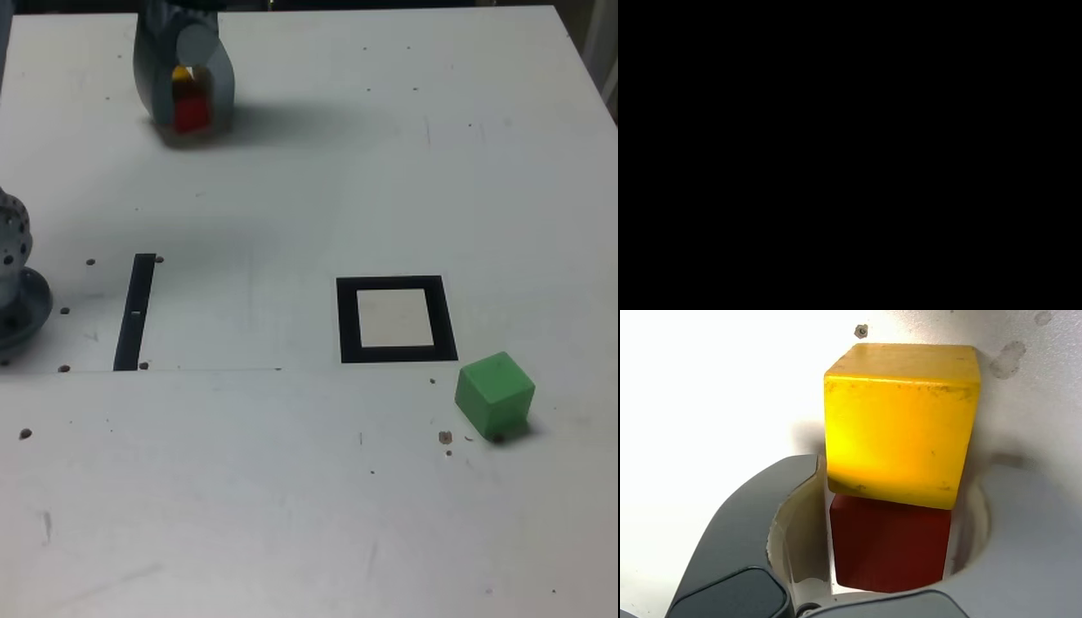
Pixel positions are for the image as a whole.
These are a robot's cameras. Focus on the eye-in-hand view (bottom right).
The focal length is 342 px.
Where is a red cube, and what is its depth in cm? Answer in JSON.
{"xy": [891, 544], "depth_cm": 11.5}
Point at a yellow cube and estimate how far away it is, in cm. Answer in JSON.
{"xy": [903, 420], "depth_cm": 9.3}
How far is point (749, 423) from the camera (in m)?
0.157
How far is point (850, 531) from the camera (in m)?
0.118
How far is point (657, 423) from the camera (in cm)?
17.4
